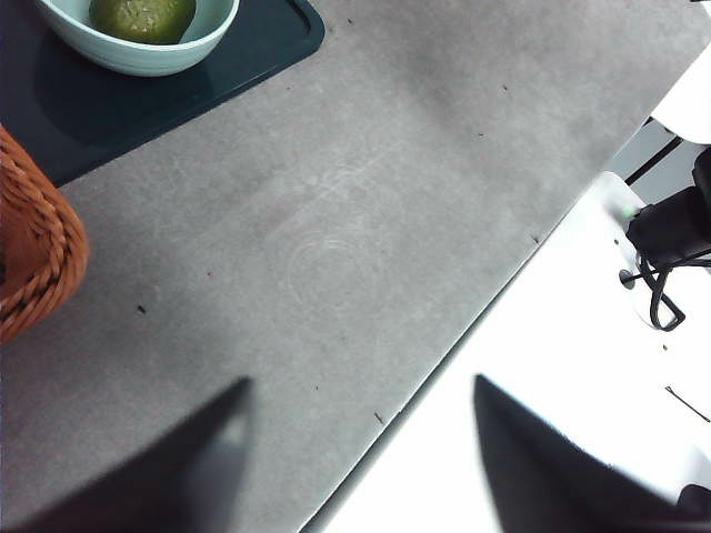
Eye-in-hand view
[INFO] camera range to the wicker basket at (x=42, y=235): 22.7 centimeters
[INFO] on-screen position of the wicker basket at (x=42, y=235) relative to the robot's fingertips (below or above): above
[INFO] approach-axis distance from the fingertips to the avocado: 23.7 centimeters
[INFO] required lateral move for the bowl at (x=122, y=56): left
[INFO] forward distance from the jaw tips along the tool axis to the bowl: 21.5 centimeters
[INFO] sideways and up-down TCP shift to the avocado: left 13.8 centimeters; up 10.3 centimeters
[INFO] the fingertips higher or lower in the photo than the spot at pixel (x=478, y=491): higher
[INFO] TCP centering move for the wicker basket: left 14.4 centimeters; up 0.5 centimeters
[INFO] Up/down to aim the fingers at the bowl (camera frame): up
